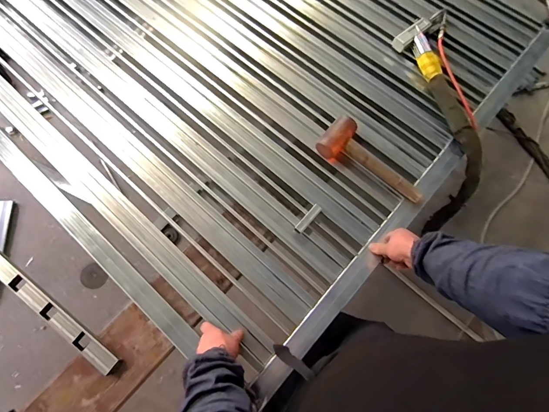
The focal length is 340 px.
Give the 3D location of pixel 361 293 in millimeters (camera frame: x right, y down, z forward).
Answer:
(368, 374, 1457)

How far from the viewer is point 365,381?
37.9 centimetres

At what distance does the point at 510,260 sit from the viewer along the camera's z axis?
0.46m

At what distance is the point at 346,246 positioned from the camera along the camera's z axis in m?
0.83

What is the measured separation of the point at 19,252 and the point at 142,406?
2.941ft

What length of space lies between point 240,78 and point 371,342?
798 millimetres

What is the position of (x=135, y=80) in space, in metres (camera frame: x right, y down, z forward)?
(-0.409, -0.368, 0.963)

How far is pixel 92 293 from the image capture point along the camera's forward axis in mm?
1461

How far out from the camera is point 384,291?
4.639ft

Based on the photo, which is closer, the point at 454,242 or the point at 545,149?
the point at 454,242

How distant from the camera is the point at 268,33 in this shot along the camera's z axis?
41.78 inches

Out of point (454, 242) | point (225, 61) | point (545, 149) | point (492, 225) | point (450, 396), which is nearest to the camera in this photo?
point (450, 396)

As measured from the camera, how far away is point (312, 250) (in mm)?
811

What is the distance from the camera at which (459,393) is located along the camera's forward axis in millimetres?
275

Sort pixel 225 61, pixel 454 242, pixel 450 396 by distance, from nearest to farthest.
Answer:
pixel 450 396, pixel 454 242, pixel 225 61

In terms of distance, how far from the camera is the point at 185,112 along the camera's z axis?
91.5 centimetres

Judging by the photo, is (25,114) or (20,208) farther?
(20,208)

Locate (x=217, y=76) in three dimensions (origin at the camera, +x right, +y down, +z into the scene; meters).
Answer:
(-0.169, -0.383, 0.985)

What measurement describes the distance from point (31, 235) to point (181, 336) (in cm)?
126.4

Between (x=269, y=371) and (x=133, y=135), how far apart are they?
682 mm

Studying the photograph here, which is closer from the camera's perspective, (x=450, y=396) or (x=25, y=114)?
(x=450, y=396)

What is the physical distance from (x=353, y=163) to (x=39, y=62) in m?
0.98

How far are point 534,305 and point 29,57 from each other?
1.32 metres
